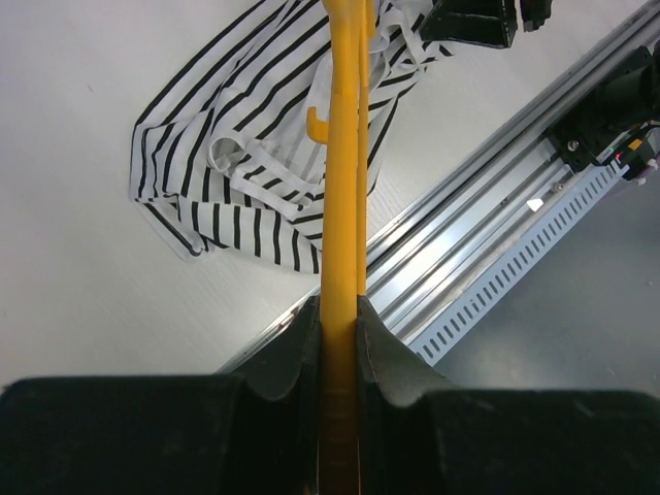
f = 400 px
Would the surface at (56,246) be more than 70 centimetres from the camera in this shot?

no

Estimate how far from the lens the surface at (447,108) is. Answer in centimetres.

~46 centimetres

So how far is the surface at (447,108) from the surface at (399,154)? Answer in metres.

~0.08 metres

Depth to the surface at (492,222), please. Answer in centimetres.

~47 centimetres

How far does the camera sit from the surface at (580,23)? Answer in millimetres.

~509 millimetres

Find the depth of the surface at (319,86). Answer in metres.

~0.35 metres

